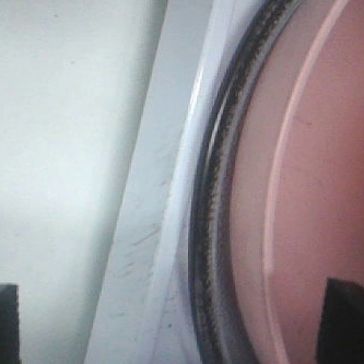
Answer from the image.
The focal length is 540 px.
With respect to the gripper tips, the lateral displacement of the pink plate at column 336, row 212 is 2.5 inches right.
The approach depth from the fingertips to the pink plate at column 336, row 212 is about 3.4 inches.
